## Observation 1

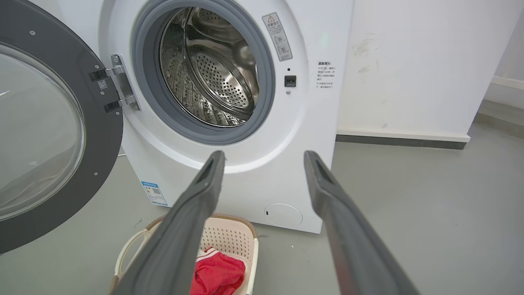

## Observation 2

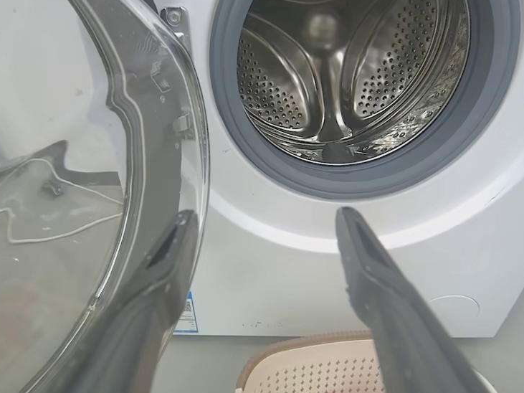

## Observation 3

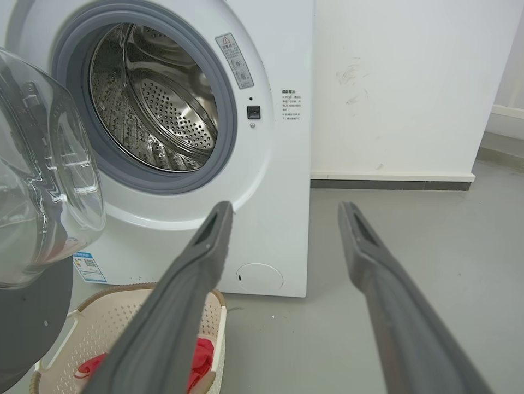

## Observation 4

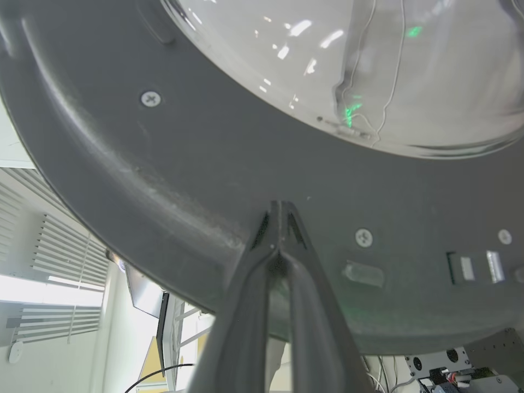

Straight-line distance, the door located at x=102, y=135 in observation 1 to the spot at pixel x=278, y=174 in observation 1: 43.1 cm.
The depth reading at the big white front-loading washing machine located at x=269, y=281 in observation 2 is 54.8 cm.
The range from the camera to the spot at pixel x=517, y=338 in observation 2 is 64.2 cm.
